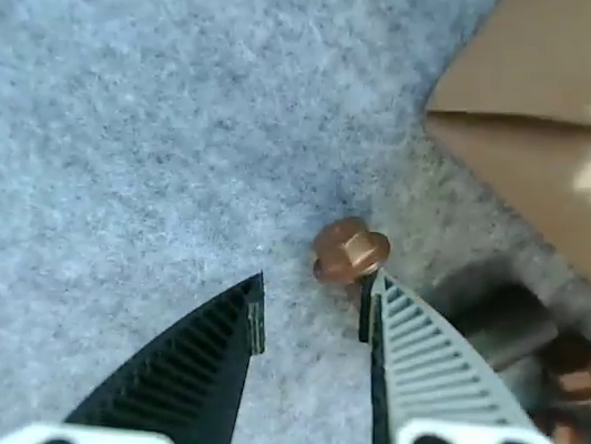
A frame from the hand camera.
Is the gap between the camera and the spot at <243, 272> smaller than 6 centimeters?
Options: No | Yes
Answer:
No
Hey, which is nearer the camera, the spot at <211, 306> or the spot at <415, 416>?
Options: the spot at <211, 306> | the spot at <415, 416>
Answer:
the spot at <415, 416>
What's the camera's distance to the spot at <350, 246>?
Options: 11.9 centimeters | 5.7 centimeters
Answer:
11.9 centimeters
For this image, determine the depth of the spot at <68, 436>.
Options: 3.3 centimeters | 7.2 centimeters
Answer:
7.2 centimeters
